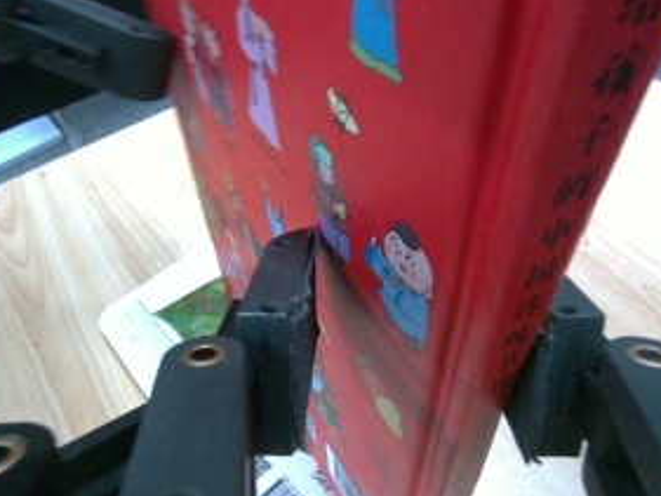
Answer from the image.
What's the distance to the point at (424, 287) from the camera position? A rough figure will do. -> 7 cm or so.
Based on this photo, what's the distance between the point at (187, 471) and the point at (255, 102)? A rough figure will do. -> It comes to 7 cm.
Need the farther of the point at (78, 64) and the point at (187, 471) from the camera. -> The point at (78, 64) is further.
What distance separates the point at (78, 64) from the point at (116, 257)? A rough figure will do. -> Just about 20 cm.
What is the distance between the camera and the point at (116, 257)? A rough figure will do. -> 34 cm or so.
Please report the distance between the lens and the point at (109, 266). A rough figure will do. -> Roughly 33 cm.
